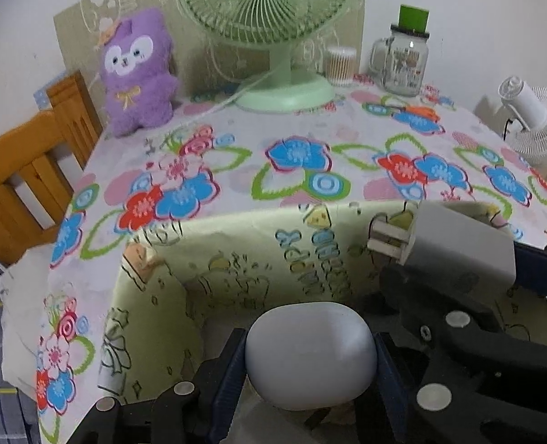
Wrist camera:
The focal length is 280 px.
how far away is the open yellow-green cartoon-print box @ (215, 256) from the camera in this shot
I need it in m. 0.132 meters
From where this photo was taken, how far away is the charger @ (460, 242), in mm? 85 millimeters
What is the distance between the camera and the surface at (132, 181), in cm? 32.3 centimeters
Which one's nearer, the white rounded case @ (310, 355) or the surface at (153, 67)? The white rounded case @ (310, 355)
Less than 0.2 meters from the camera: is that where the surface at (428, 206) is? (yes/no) Yes
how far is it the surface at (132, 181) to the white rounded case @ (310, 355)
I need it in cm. 31.9 centimeters
